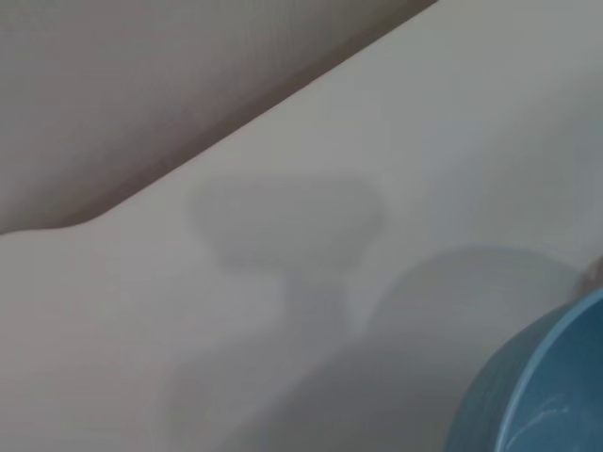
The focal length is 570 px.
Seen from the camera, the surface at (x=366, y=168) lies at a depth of 32.5 cm.
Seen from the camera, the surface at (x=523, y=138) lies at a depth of 32.5 cm.
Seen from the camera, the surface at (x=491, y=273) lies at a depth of 29.8 cm.
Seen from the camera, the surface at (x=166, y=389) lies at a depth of 28.8 cm.
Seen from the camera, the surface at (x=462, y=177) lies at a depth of 31.9 cm.
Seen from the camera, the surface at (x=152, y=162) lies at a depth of 35.8 cm.
